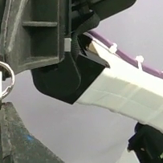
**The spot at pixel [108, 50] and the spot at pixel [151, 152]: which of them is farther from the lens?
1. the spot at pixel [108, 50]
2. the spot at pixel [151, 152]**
2

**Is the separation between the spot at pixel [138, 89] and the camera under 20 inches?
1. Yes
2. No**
1

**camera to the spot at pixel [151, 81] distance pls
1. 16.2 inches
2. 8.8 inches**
1

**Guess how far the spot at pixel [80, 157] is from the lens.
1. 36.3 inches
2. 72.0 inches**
1

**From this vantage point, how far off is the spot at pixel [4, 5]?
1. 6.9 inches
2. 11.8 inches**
1

